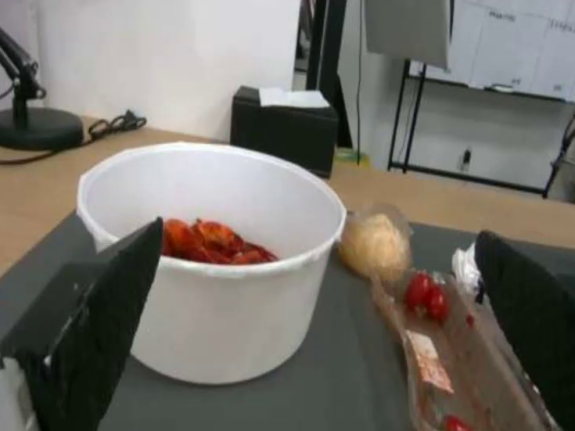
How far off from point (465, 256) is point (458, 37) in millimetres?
2594

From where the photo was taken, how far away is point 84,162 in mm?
599

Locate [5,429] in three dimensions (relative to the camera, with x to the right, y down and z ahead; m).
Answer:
(-0.046, 0.026, 0.060)

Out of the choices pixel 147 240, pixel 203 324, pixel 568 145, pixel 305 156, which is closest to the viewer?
pixel 147 240

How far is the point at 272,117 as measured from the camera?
66.9 cm

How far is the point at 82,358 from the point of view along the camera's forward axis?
0.078 metres

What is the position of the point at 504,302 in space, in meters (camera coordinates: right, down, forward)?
(0.060, 0.018, 0.102)

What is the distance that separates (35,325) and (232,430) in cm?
20.8

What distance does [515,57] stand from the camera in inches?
106.18

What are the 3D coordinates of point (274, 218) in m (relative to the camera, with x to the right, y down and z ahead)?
(-0.014, 0.003, 0.417)

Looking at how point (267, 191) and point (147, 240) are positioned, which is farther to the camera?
point (267, 191)

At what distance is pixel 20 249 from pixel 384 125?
2813mm

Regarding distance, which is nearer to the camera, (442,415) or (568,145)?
(442,415)

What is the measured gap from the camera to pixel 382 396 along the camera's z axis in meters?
0.301

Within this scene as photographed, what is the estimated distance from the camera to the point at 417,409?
0.834ft

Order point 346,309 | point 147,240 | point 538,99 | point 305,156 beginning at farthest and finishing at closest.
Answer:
1. point 538,99
2. point 305,156
3. point 346,309
4. point 147,240

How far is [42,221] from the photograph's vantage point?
43.5cm

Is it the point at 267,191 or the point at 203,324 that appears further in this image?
the point at 267,191

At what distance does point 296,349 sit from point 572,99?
3.303 metres

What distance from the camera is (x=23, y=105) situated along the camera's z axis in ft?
2.057

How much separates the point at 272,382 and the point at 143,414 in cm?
9.8

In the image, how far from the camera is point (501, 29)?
8.694ft

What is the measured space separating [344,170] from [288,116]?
0.537 feet
